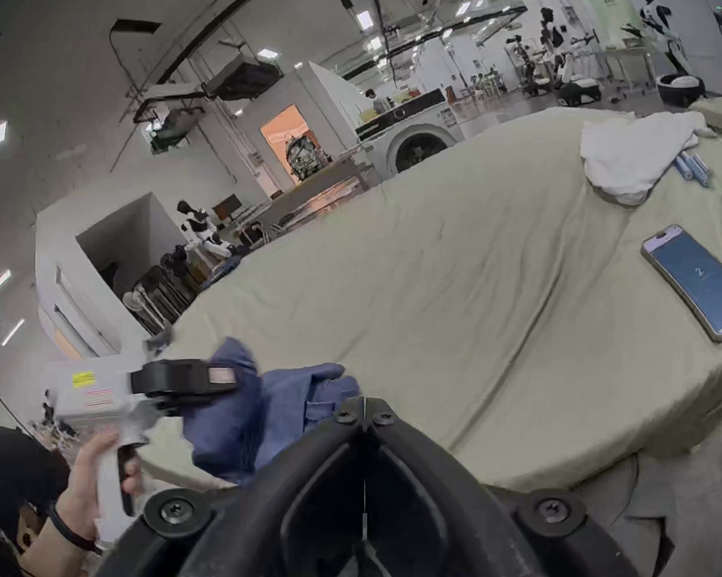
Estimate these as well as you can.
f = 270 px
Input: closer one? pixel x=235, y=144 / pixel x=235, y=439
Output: That's pixel x=235, y=439.
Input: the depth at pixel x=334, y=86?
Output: That's 5.69 m.
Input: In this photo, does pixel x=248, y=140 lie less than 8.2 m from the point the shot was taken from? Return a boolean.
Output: true
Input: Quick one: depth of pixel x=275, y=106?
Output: 5.38 m, roughly.
